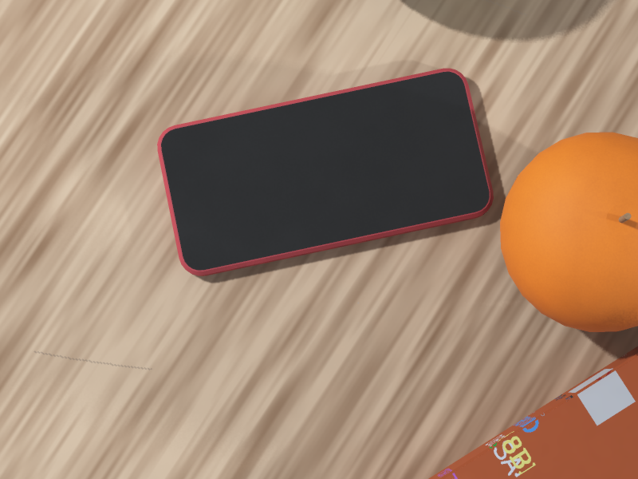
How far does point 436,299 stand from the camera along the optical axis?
556mm

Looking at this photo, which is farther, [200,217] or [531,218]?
[200,217]

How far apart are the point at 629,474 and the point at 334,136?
19.2cm

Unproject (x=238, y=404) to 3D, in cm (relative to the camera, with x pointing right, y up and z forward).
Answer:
(-3.6, -7.3, 55.1)

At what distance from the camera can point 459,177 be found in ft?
1.82

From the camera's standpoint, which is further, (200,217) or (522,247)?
(200,217)

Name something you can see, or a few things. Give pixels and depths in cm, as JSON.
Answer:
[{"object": "phone", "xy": [324, 172], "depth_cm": 55.5}]

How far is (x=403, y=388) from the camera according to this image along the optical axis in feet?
1.81

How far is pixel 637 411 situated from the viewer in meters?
0.52

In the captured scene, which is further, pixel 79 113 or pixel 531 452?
pixel 79 113

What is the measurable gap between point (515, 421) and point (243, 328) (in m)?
0.13

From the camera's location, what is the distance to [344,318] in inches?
21.86

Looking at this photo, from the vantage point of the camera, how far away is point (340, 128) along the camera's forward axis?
1.827ft

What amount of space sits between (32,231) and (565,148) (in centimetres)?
23.8

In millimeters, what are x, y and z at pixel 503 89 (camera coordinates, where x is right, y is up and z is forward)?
(84, 68, 566)

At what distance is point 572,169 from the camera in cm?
49.2

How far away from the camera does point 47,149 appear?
0.57 m
